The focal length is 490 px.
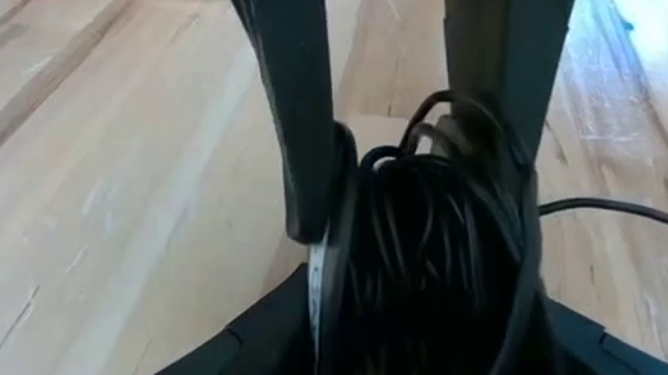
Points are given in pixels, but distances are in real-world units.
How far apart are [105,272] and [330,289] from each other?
78 mm

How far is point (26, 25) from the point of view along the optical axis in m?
0.207

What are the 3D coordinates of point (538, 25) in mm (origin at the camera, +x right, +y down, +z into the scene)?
(31, -24, 74)

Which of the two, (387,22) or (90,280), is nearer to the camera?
(90,280)

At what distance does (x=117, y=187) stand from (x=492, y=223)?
113 millimetres

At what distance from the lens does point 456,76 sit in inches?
3.59

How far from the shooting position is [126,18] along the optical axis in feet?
0.694

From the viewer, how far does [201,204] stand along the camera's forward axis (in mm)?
144

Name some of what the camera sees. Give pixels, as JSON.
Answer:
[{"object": "cords", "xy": [434, 290]}]

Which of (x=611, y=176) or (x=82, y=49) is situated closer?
(x=611, y=176)

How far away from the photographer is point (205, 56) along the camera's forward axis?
0.634 ft

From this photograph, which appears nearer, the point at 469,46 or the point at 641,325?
the point at 469,46

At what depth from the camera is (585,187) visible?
0.499ft

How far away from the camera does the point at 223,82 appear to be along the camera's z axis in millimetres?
182

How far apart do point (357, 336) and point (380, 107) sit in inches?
4.29

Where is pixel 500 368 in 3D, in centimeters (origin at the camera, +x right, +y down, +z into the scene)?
(2.6, 2.8, 7.5)

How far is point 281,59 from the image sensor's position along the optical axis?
0.237ft

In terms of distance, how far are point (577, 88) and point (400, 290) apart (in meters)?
0.142
